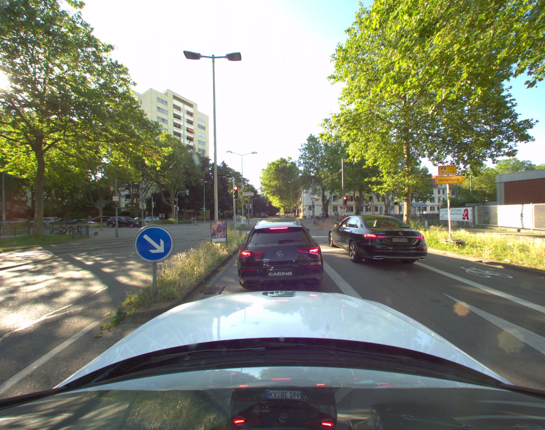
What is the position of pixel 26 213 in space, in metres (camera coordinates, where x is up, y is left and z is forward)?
(0.20, 86.25, 70.48)

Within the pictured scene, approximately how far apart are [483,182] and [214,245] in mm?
80721

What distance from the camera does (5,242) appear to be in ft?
40.6

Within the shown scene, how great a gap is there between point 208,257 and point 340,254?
457cm

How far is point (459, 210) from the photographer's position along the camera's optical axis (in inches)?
769

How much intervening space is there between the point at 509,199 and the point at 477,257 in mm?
21107

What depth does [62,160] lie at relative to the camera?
52.3 ft

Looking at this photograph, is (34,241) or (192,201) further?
(192,201)

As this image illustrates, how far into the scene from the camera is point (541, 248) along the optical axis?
20.7ft

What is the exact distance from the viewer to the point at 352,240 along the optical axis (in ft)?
20.9

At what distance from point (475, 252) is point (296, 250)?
7301mm

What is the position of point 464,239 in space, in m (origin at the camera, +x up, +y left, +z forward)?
(-1.18, -8.78, 9.52)

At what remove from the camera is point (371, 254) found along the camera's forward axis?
5391mm

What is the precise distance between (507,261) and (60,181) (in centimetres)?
2858

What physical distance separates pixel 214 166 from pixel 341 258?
6044 millimetres

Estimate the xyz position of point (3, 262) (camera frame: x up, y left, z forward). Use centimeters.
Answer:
(-180, 1031, 769)

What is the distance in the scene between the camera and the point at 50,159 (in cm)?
1634

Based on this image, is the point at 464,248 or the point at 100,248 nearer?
the point at 464,248

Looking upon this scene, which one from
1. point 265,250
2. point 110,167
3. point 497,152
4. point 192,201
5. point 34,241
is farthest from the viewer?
point 192,201

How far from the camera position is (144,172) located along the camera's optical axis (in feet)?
115

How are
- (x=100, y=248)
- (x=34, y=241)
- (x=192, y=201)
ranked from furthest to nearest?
(x=192, y=201) → (x=34, y=241) → (x=100, y=248)

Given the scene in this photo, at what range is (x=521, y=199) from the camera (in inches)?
755

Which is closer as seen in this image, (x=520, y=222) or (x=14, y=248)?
(x=14, y=248)
